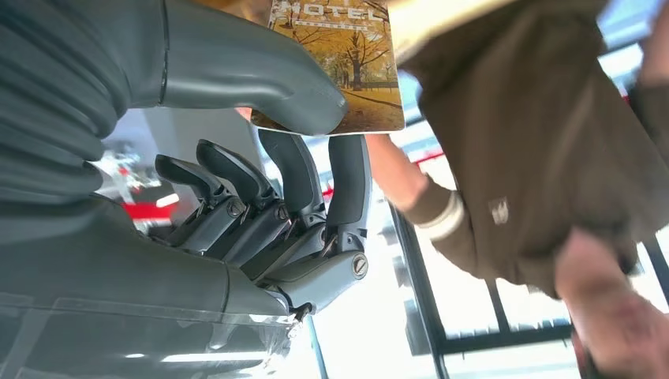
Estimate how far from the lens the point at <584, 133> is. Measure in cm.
49.5 cm
